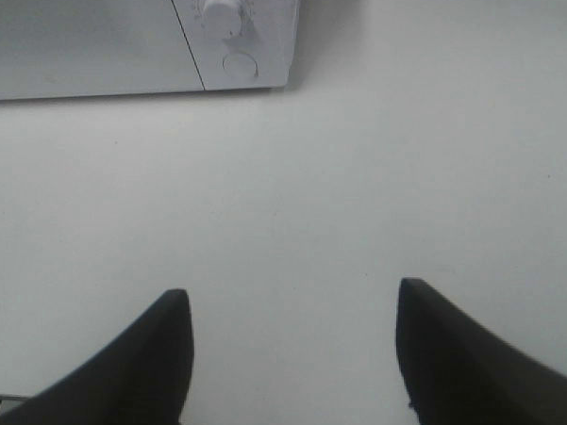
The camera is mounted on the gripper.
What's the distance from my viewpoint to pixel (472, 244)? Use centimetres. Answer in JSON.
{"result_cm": 37.7}

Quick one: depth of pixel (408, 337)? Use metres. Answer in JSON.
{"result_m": 0.112}

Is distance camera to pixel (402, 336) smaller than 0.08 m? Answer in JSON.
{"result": false}

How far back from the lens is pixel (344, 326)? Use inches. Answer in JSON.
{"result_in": 13.8}

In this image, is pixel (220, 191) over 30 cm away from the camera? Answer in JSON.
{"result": true}

